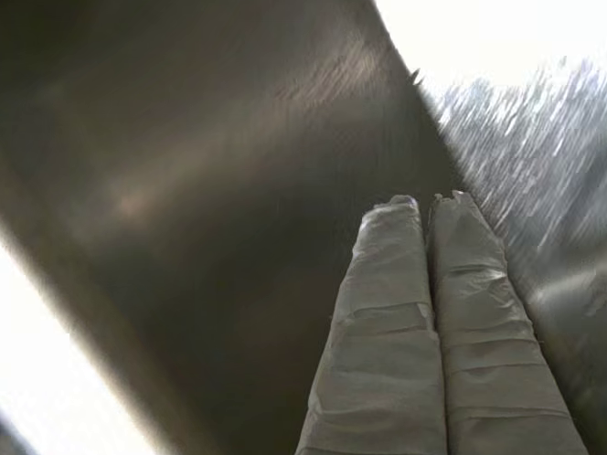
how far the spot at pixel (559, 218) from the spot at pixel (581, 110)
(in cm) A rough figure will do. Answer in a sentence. The spot at pixel (559, 218) and the spot at pixel (581, 110) sit about 6 centimeters from each other.
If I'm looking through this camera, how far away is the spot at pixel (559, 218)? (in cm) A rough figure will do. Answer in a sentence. From the lens, the spot at pixel (559, 218) is about 30 centimeters away.
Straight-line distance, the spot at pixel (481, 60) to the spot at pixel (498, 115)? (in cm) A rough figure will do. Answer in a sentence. The distance separating the spot at pixel (481, 60) and the spot at pixel (498, 115) is roughly 3 centimeters.
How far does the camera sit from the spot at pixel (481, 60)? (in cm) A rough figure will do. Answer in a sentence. The estimated depth of the spot at pixel (481, 60) from the camera is 29 centimeters.
